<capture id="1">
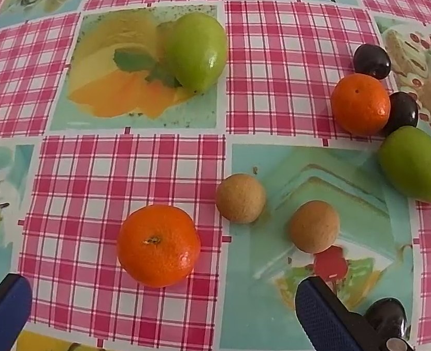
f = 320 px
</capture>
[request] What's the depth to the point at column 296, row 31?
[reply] About 21.6 centimeters from the camera.
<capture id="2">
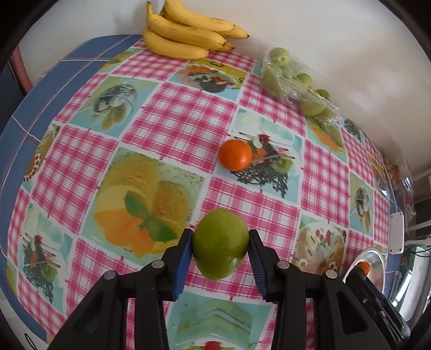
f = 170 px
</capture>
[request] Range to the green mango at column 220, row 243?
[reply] Its depth is about 9.7 centimeters.
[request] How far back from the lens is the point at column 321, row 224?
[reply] The depth is 20.1 centimeters.
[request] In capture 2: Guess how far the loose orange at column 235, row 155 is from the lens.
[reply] Approximately 16.8 centimeters.
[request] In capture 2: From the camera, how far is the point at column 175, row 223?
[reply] It's about 16.3 centimeters away.
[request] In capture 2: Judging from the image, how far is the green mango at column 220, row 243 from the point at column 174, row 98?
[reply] 20.8 centimeters or so.
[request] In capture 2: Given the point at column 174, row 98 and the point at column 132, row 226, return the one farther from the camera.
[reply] Looks like the point at column 174, row 98.
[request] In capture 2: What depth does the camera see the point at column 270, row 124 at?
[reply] 22.9 centimeters.
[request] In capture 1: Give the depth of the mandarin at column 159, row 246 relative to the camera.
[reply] 13.5 centimeters from the camera.
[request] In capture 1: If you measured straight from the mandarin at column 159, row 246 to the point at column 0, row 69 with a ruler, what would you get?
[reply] About 22.3 centimeters, straight-line.
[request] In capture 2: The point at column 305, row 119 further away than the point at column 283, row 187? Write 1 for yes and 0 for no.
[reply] 1
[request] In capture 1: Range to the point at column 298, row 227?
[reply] The point at column 298, row 227 sits about 15.3 centimeters away.
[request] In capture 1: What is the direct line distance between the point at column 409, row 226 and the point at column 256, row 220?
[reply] Looks like 9.7 centimeters.
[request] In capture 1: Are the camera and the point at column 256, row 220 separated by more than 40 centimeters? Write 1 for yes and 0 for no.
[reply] 0
